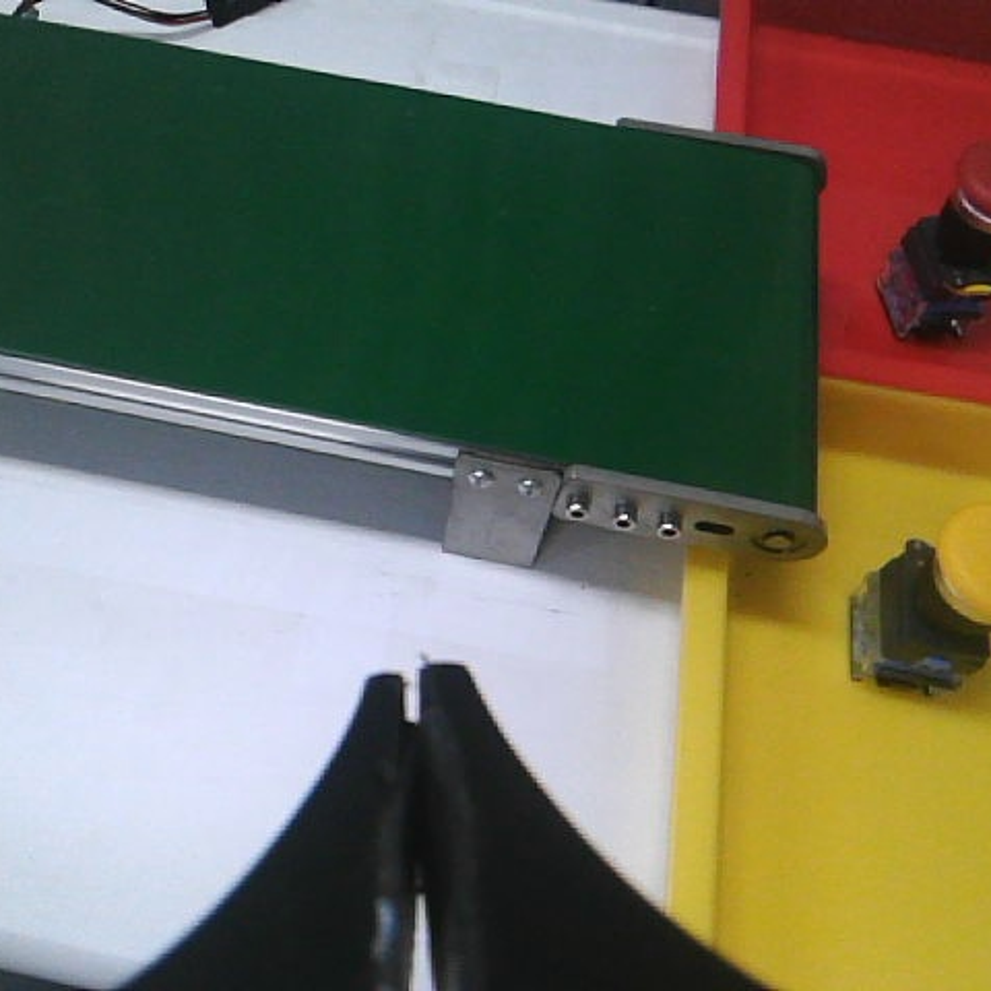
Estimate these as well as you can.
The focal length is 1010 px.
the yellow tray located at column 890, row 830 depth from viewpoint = 33 centimeters
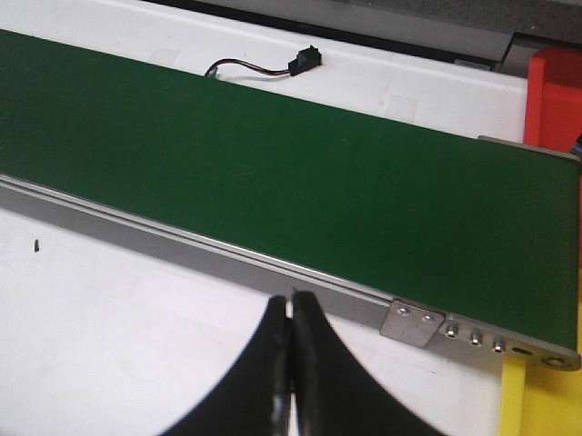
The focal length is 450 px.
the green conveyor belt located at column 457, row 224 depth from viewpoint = 31 centimeters
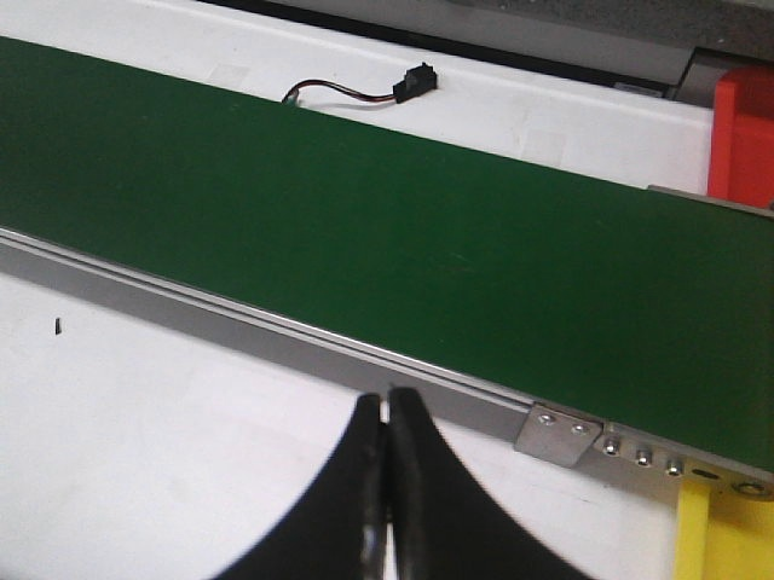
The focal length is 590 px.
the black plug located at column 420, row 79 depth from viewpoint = 50 centimeters
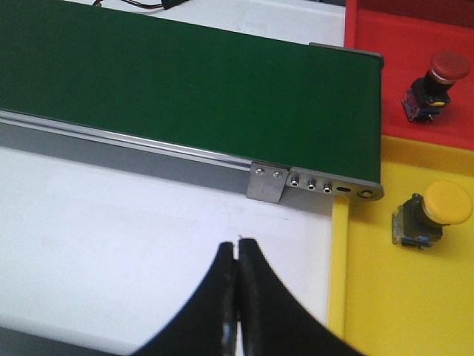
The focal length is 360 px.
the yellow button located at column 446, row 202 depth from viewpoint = 29 centimeters
